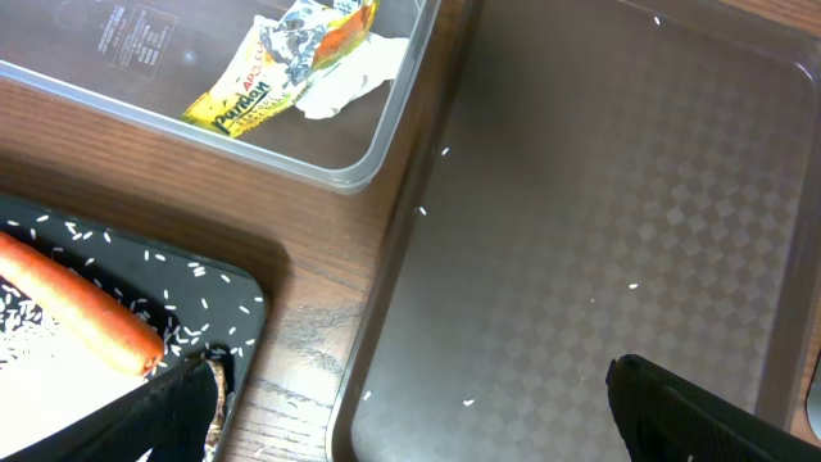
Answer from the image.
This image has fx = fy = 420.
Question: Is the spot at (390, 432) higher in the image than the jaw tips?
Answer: No.

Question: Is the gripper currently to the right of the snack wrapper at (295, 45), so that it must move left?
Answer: Yes

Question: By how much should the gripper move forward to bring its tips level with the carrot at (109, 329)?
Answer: The approach depth from the fingertips to the carrot at (109, 329) is about 12.1 centimetres.

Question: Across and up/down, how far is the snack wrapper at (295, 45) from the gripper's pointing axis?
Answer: In the tool frame, pointing the fingers straight at the snack wrapper at (295, 45) calls for a shift of 7.2 centimetres left and 6.3 centimetres up.

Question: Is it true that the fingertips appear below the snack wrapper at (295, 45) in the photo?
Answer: Yes.

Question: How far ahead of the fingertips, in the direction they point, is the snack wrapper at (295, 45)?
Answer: The forward offset of the snack wrapper at (295, 45) from the gripper's fingertips along the gripper's pointing direction is 20.8 centimetres.

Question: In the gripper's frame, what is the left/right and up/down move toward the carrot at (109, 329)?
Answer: In the gripper's frame, pointing the fingers straight at the carrot at (109, 329) calls for a shift of 17.8 centimetres left and 8.6 centimetres down.

